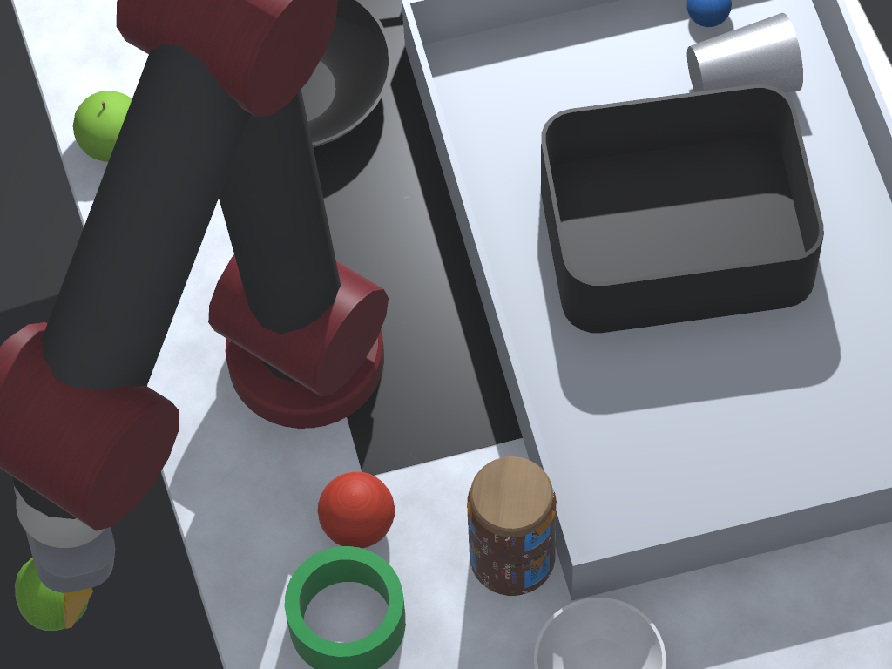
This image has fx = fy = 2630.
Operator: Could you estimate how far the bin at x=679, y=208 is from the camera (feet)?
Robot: I'd estimate 8.0 ft.
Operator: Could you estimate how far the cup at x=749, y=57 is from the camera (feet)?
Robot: I'd estimate 8.0 ft.
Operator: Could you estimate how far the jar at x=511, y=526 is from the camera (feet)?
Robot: I'd estimate 7.0 ft.
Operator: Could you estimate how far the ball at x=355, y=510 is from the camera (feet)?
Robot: I'd estimate 7.3 ft.
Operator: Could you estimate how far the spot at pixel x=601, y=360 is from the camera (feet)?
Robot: I'd estimate 7.8 ft.
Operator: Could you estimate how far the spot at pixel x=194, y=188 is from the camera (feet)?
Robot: I'd estimate 6.1 ft.
